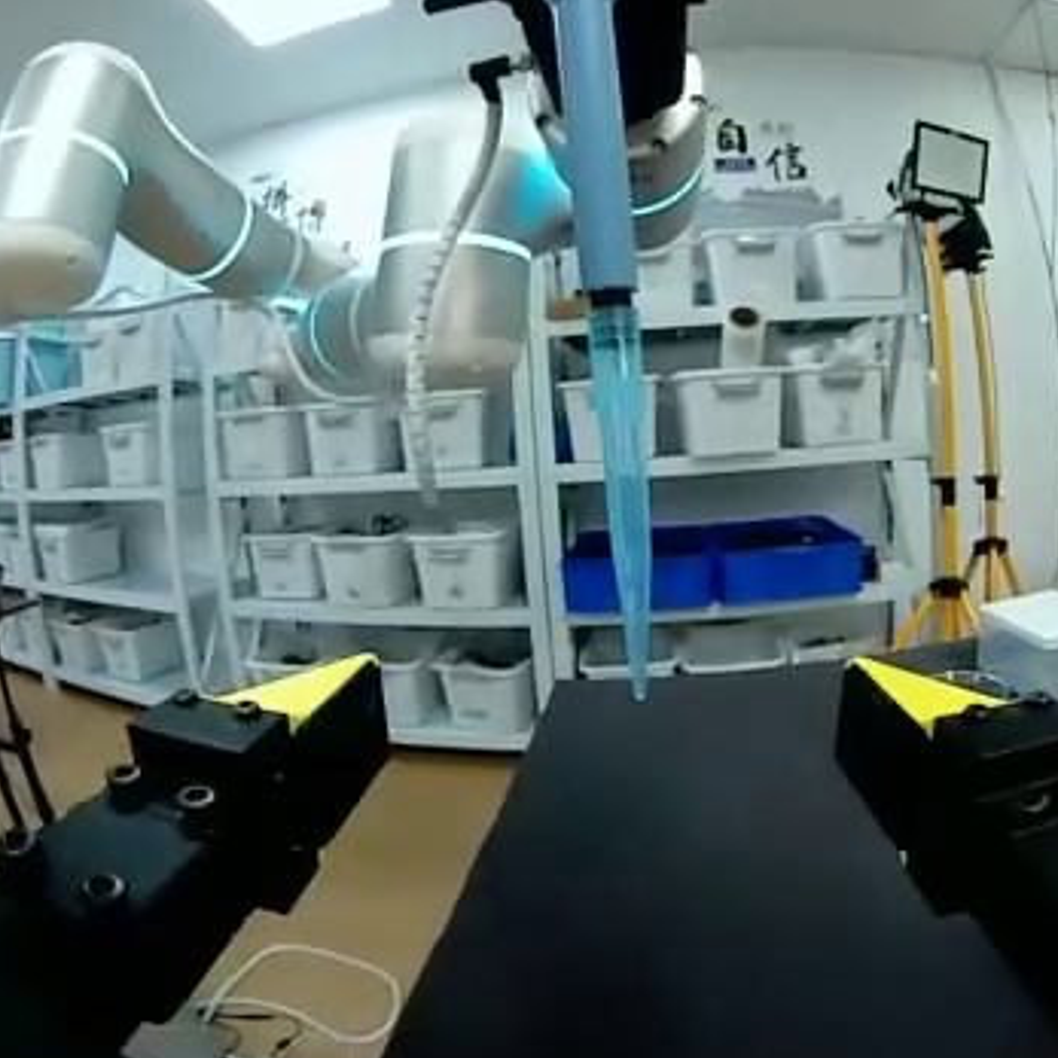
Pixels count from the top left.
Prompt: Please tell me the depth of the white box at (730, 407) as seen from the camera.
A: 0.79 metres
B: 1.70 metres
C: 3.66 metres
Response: B

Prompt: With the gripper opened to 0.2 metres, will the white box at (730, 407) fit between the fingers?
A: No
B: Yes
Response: A

